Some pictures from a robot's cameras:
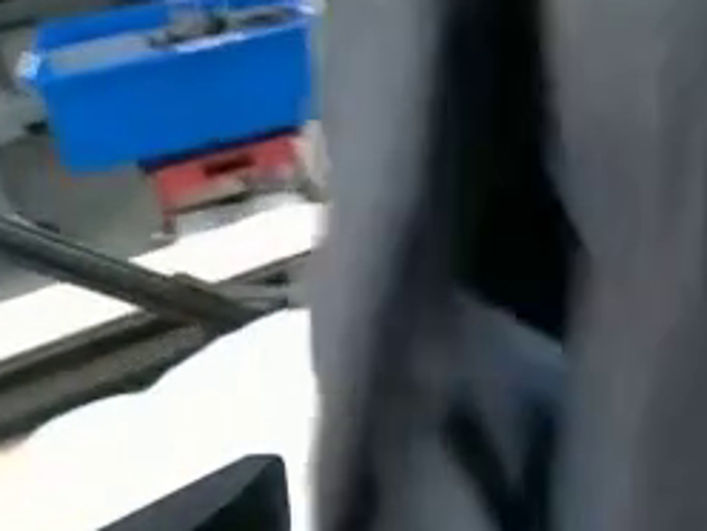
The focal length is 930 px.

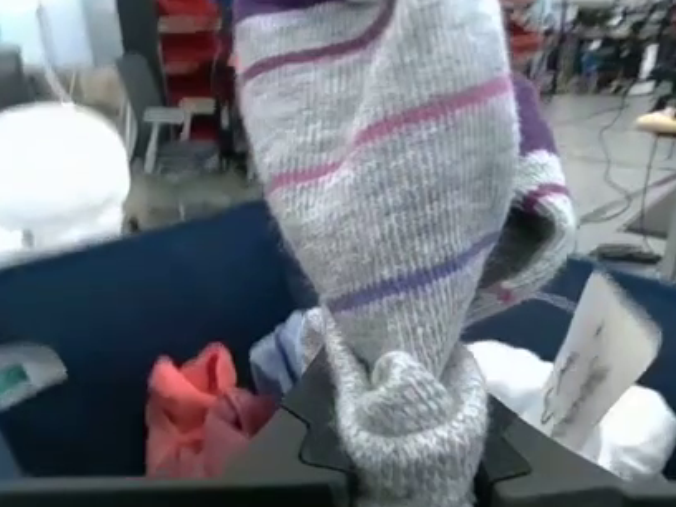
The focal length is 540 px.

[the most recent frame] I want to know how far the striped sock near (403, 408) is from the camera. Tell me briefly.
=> Looks like 0.06 m.
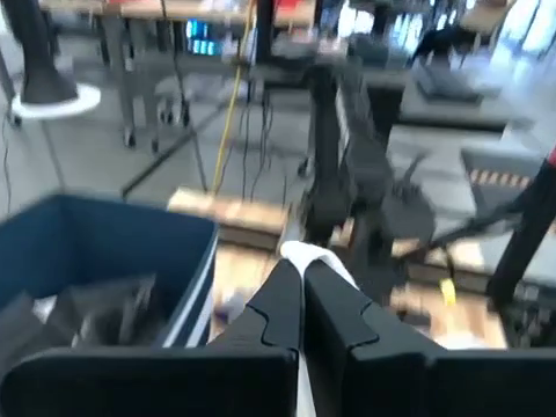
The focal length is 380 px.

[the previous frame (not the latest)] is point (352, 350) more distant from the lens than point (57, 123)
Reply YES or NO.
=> NO
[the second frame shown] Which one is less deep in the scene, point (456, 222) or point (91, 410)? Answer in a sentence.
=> Point (456, 222) is closest.
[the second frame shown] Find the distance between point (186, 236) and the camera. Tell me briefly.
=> Estimated at 0.40 m.
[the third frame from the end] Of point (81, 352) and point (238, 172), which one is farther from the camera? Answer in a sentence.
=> Point (238, 172), it's more distant.
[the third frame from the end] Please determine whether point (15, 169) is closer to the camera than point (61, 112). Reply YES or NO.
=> NO
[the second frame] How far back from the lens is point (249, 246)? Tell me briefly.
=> About 0.44 m from the camera.
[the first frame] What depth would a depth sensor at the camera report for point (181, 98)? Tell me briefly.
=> 2.05 m or so.
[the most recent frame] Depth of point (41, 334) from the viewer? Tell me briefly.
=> Estimated at 0.43 m.
